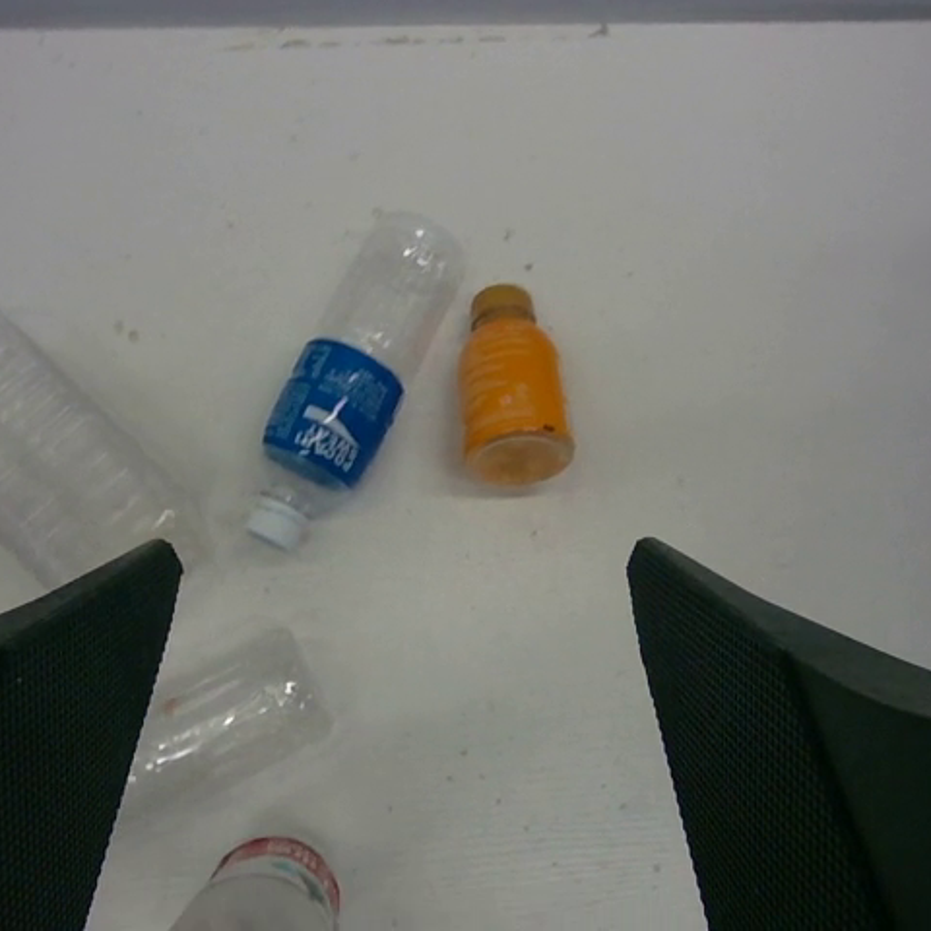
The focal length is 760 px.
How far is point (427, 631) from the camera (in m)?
0.439
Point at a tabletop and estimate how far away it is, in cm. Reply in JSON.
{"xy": [811, 233], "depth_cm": 54.0}
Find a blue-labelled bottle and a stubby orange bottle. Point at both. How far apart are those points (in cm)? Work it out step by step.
Blue-labelled bottle: pixel (346, 388), depth ≈ 40.9 cm
Stubby orange bottle: pixel (513, 388), depth ≈ 41.1 cm
Offset in the image plane ≈ 9.0 cm
Depth offset = 41.1 - 40.9 = 0.2 cm
Distance = sqrt(offset in the image plane^2 + depth offset^2) = sqrt(9.0^2 + 0.2^2) = 9.0 cm
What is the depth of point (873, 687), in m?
0.075
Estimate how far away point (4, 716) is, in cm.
9.0
